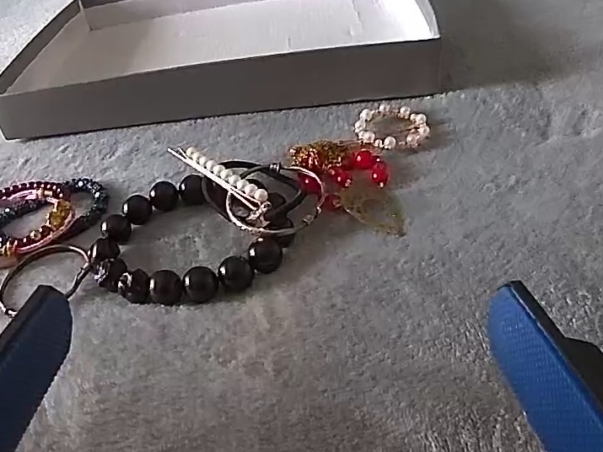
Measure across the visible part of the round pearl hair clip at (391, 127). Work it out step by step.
Real size ≈ 3.9 cm
Edges: (354, 127), (428, 127)
Apparent size = 428 - 354 = 74 px
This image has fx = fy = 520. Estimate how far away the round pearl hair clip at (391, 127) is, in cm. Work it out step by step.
Distance from the camera = focal length · real size / apparent size = 520 · 3.9 / 74 = 27.4 cm
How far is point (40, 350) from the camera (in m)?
0.094
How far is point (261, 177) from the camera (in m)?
0.260
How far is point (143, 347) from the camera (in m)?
0.182
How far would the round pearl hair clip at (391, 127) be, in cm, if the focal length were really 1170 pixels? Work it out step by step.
Distance from the camera = focal length · real size / apparent size = 1170 · 3.9 / 74 = 61.7 cm
